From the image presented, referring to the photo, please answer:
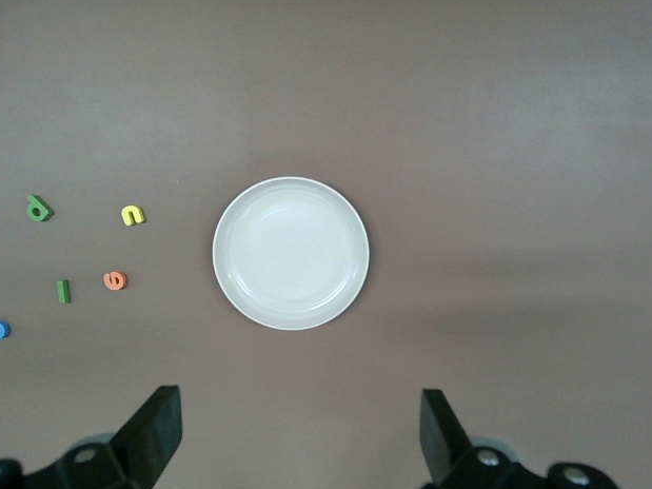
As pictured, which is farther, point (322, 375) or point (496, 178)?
point (322, 375)

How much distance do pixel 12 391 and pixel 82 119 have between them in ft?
1.31

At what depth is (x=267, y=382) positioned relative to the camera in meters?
0.57

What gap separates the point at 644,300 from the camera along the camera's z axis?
554mm

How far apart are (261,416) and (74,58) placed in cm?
53.1

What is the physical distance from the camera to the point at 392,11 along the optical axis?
1.624 ft

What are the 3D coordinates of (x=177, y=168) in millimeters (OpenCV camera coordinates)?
(-191, -98, 526)

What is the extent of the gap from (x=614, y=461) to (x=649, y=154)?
44.6 centimetres

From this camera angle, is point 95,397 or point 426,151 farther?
point 95,397

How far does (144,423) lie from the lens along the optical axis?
12.2 cm

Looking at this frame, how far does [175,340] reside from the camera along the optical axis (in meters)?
0.57

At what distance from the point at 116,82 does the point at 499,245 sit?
53.5 cm

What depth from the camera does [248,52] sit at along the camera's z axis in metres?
0.50

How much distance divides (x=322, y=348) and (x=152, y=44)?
0.45 meters

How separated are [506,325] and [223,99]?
18.95 inches

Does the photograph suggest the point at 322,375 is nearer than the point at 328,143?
No

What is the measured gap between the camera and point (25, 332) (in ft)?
1.85

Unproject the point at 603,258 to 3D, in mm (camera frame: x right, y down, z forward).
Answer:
(377, 19, 545)

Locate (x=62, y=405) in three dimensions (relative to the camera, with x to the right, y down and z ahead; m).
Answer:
(-0.379, 0.232, 0.584)

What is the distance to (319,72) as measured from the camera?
507mm

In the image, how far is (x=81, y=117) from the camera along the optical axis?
516mm
